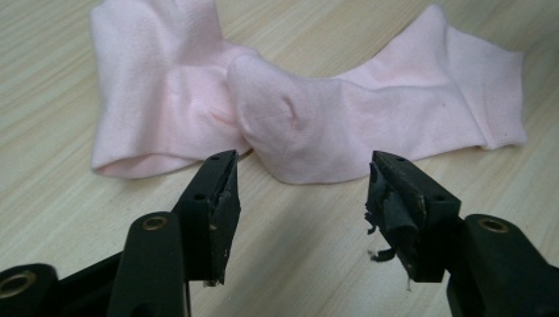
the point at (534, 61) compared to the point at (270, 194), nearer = point at (270, 194)
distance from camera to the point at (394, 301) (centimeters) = 12.9
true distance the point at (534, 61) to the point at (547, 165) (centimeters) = 7.6
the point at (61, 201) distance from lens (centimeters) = 13.8
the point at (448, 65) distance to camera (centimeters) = 18.0
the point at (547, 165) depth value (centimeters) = 15.9
